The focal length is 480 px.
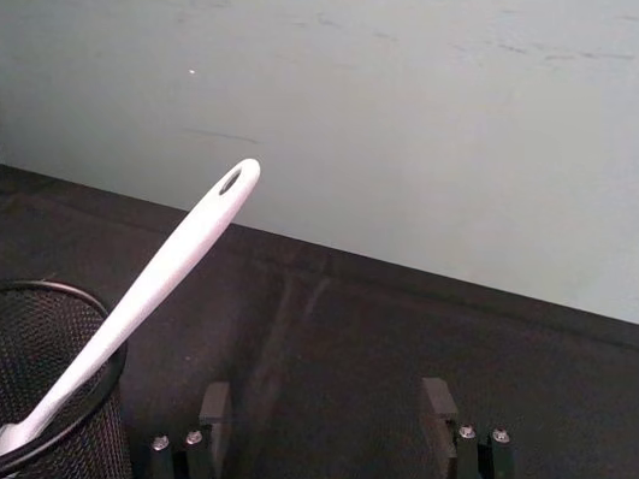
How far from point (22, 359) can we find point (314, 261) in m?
0.227

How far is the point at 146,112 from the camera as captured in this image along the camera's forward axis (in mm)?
740

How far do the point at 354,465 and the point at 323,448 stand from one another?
19mm

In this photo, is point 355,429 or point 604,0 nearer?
point 355,429

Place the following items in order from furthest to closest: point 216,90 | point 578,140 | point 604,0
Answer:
point 216,90 > point 578,140 > point 604,0

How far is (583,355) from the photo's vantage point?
343 millimetres

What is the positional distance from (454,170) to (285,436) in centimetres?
50.4

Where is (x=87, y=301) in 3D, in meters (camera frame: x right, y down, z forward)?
(-0.097, 0.026, 0.193)

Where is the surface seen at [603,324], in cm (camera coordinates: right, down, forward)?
(21.3, 6.4, 36.9)

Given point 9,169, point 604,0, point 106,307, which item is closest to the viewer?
point 106,307

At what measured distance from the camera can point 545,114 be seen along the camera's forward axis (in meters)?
0.611

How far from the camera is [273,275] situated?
14.65 inches

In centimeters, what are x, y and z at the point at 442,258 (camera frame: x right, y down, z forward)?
(19.2, 2.9, 76.0)

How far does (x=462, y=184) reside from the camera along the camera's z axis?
68.6 cm

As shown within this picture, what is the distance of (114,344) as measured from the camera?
167 mm

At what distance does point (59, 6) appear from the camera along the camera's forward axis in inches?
26.79

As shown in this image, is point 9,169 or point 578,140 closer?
point 9,169

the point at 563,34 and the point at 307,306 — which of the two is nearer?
the point at 307,306

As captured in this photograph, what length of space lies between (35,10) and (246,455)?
0.759m

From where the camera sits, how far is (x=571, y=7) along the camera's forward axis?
54.2 centimetres

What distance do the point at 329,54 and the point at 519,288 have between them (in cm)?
46.0

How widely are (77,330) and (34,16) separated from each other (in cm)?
71.8

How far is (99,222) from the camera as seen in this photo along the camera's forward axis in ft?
1.309
